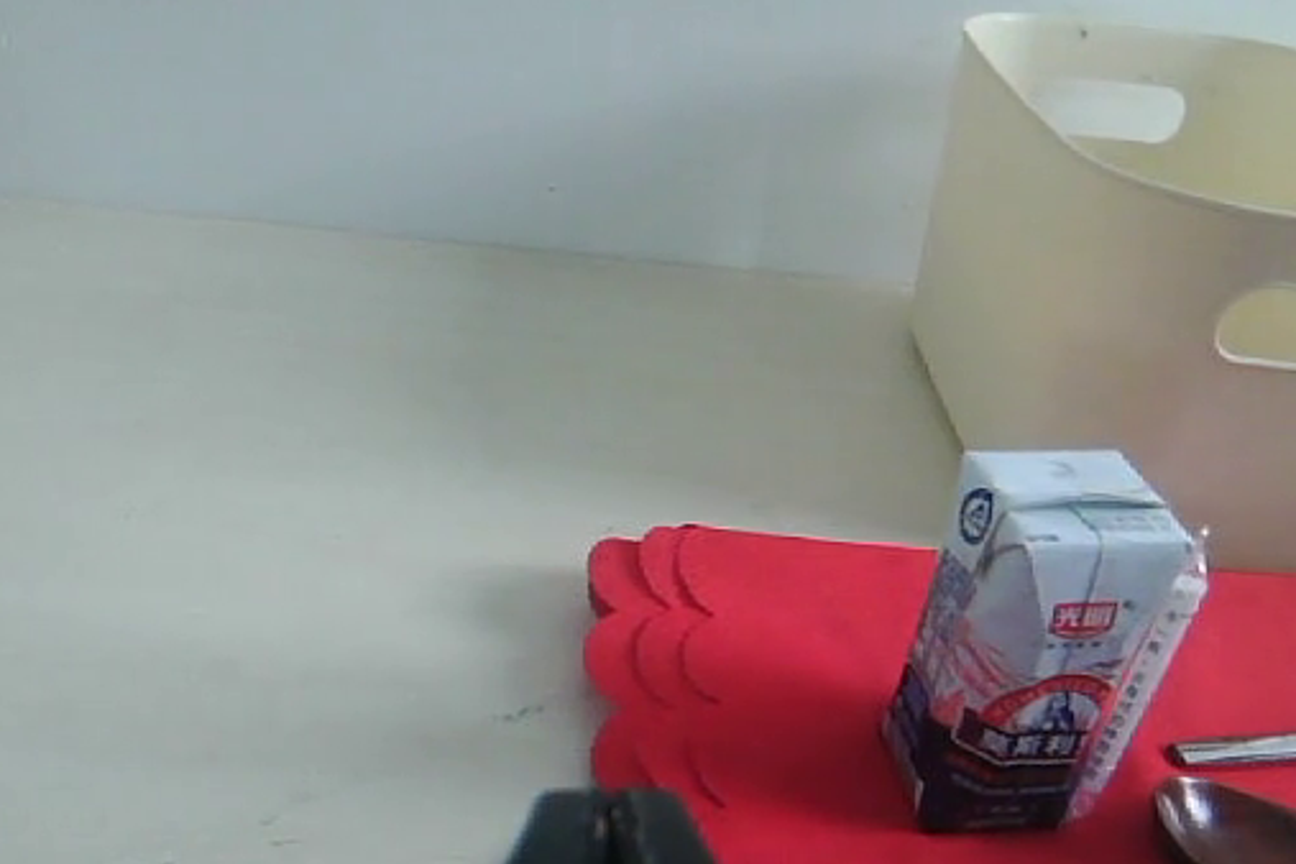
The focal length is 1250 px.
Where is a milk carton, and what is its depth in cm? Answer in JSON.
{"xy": [1067, 589], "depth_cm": 29.6}
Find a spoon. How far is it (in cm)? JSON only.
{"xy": [1251, 847], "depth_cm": 35.1}
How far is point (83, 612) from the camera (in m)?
0.409
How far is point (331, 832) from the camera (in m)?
0.345
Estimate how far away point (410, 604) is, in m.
0.427
